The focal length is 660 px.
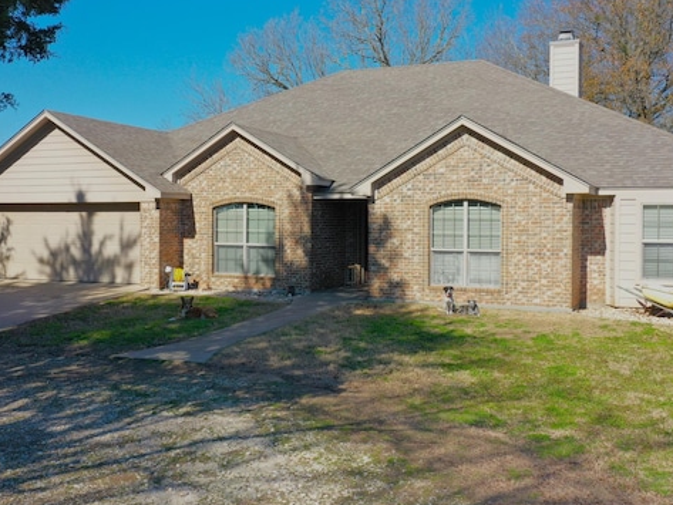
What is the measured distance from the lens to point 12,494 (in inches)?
228

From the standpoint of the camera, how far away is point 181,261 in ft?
64.3

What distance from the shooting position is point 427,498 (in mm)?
5515

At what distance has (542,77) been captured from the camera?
125ft

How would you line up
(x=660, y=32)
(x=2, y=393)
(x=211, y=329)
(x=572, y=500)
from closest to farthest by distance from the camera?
(x=572, y=500), (x=2, y=393), (x=211, y=329), (x=660, y=32)

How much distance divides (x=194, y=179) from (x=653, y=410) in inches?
565

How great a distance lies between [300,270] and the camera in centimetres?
1785

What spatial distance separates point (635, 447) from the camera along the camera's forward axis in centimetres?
670

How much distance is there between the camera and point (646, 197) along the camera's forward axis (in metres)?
14.9

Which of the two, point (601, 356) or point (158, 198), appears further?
point (158, 198)

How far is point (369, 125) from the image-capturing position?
21.3 metres

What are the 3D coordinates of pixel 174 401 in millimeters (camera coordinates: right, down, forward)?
(-2020, 1860, 8419)

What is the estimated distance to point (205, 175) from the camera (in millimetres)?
19006

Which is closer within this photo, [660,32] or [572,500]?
[572,500]

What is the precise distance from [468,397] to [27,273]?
1748cm

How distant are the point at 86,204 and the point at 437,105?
37.9 feet

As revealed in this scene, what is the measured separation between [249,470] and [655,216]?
12.3m

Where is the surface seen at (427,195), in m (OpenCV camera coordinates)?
(2.20, -1.37, 15.90)

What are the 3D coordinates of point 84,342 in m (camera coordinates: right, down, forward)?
(-4.58, 1.63, 12.32)

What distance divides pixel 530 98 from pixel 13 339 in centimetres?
1578

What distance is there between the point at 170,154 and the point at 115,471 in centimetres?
1663

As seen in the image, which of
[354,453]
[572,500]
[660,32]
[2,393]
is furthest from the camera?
[660,32]

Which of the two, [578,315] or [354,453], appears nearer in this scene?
[354,453]
